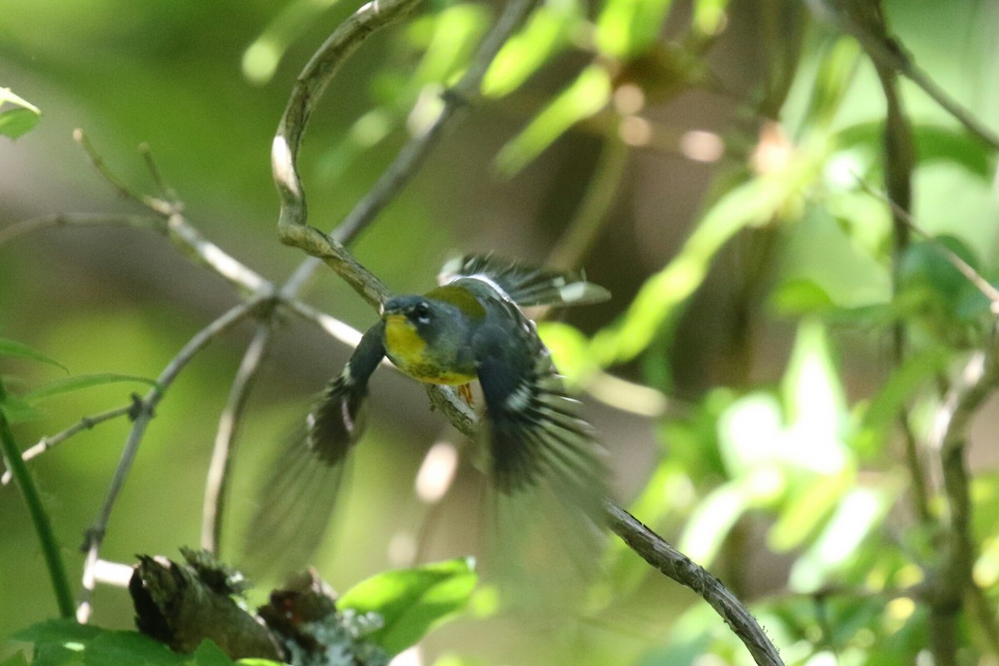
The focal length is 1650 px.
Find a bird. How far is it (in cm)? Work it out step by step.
Pixel: (458, 360)
Edge pixels: (308, 414), (556, 371)
Apparent size = √((556 - 308)² + (414 - 371)²) = 252 px
Real size ≈ 5.2 cm
Depth = focal length · real size / apparent size = 1650 · 5.2 / 252 = 34.0 cm
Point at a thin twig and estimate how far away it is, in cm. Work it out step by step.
Pixel: (139, 429)
Edge pixels: (79, 621), (241, 304)
Apparent size = √((241 - 79)² + (621 - 304)²) = 356 px
Real size ≈ 7.9 cm
Depth = focal length · real size / apparent size = 1650 · 7.9 / 356 = 36.6 cm
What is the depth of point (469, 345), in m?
0.350
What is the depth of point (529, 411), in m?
0.332
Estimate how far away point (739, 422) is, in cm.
48.5
